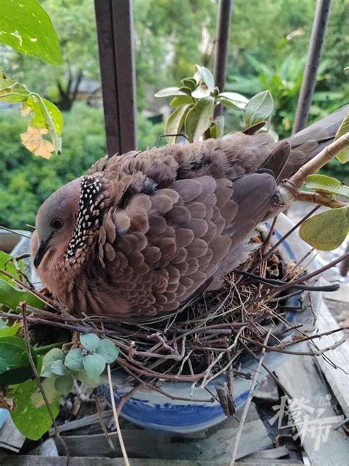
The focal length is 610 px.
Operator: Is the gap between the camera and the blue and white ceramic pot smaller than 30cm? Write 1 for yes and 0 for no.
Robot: 0
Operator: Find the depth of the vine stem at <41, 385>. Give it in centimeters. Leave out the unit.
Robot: 40.4
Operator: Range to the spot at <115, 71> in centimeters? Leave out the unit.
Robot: 56.5
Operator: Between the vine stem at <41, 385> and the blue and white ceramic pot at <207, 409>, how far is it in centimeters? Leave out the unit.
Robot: 13.4
